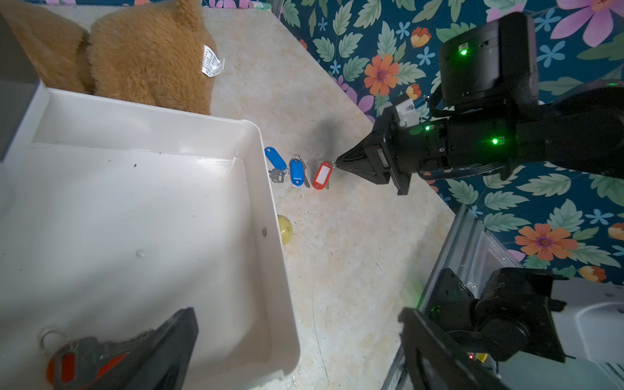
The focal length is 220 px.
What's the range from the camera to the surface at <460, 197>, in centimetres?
~56 cm
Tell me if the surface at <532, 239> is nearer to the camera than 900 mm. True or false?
true
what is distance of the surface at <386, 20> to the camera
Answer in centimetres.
~49 cm
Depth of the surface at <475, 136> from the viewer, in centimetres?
~21 cm
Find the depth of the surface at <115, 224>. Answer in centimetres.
~17 cm
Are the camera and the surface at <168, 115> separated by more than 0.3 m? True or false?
false
